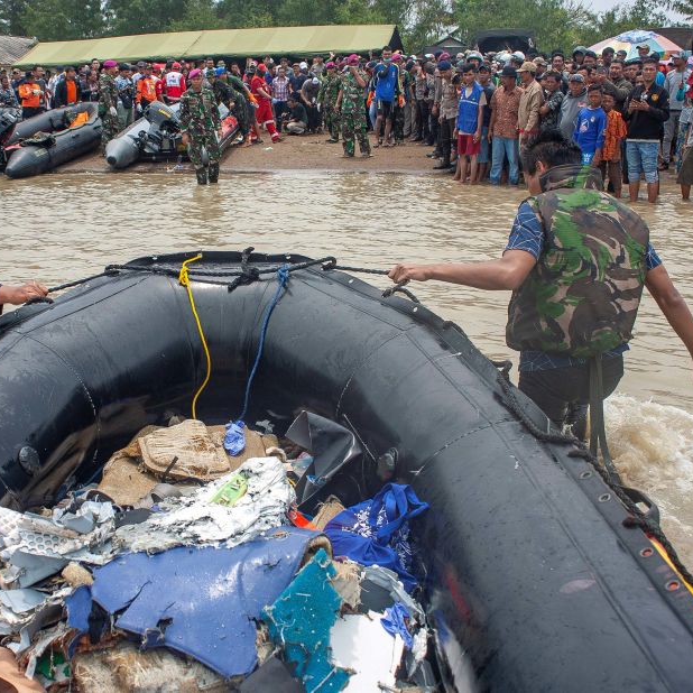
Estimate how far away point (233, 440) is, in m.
3.471
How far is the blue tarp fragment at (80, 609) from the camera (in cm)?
226.4
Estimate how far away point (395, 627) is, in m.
2.338
